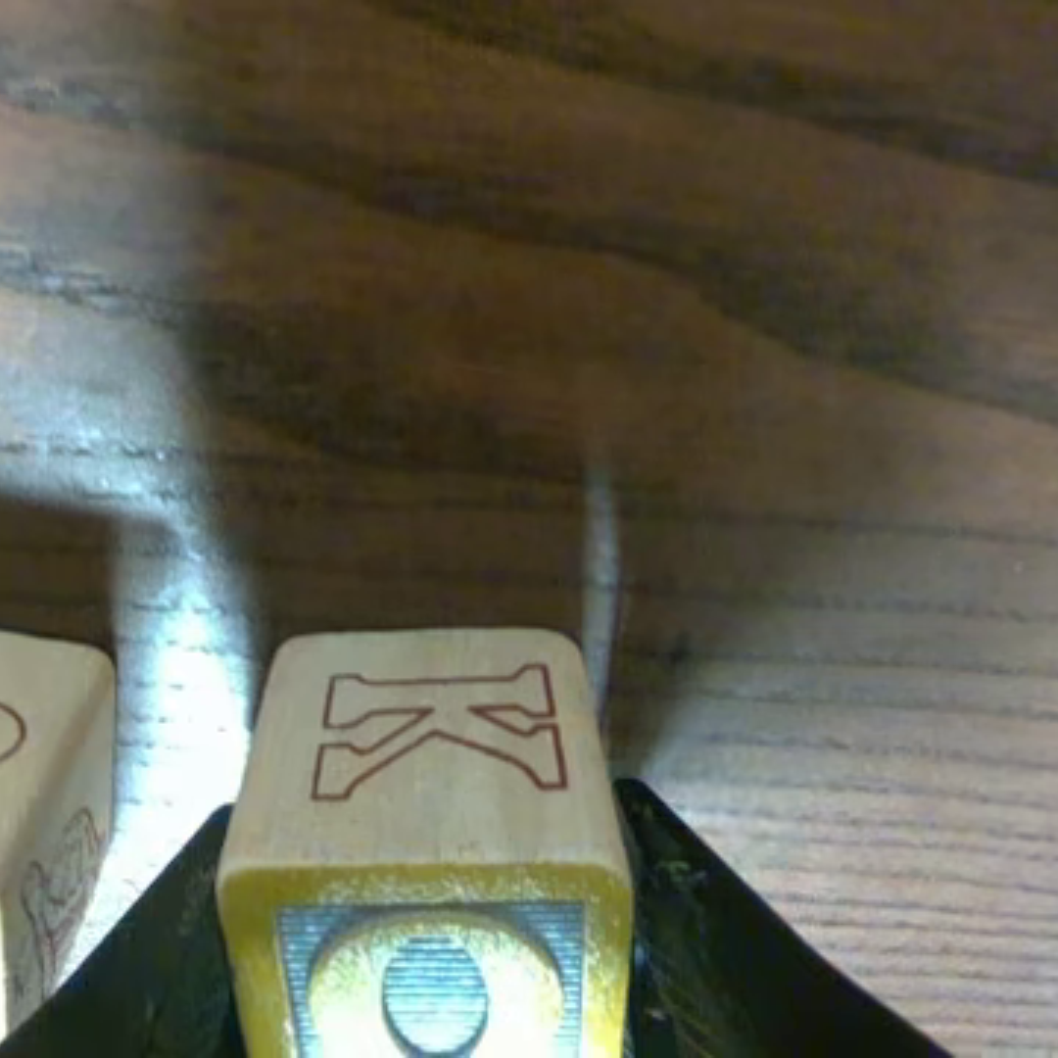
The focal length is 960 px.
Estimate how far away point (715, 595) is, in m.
0.09
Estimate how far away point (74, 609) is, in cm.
9.3
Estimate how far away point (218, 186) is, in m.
0.08
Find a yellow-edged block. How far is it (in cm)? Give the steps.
Pixel: (427, 880)
Opposite edges: (227, 843), (621, 843)
Size in pixels = 621 - 227 = 394 px
Actual size ~ 3.0 cm
Depth = focal length * actual size / size in pixels = 960 * 3.0 / 394 = 7.3 cm
